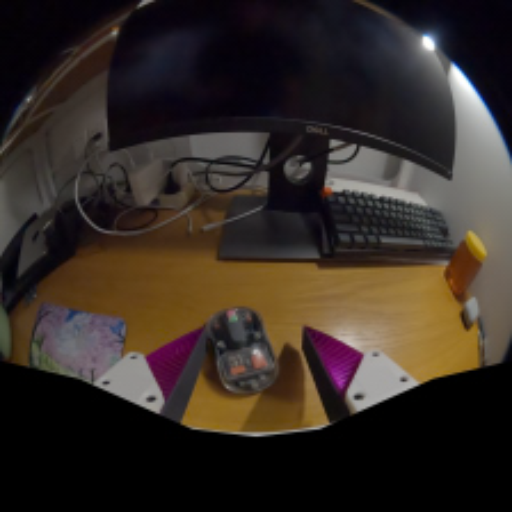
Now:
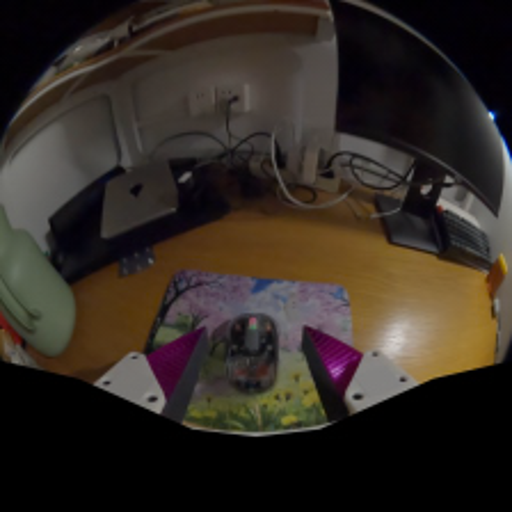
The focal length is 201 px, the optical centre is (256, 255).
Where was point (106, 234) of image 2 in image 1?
[18, 274]
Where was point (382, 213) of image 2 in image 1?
[228, 220]
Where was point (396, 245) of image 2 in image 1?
[228, 261]
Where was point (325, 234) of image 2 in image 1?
[137, 260]
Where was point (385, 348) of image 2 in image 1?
hidden
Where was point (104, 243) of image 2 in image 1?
[18, 281]
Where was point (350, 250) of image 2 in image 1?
[154, 276]
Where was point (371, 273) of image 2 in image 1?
[166, 303]
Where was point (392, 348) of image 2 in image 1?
hidden
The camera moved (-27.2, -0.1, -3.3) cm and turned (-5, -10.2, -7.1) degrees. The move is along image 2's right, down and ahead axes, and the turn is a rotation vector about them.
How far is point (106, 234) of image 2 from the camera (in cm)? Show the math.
Same point in image 1: (18, 274)
Lens distortion: too large to triangulate
Depth by eye ≈ 30.4 cm
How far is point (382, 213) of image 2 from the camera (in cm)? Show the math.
Same point in image 1: (228, 220)
Lens distortion: too large to triangulate
Depth by eye ≈ 38.6 cm
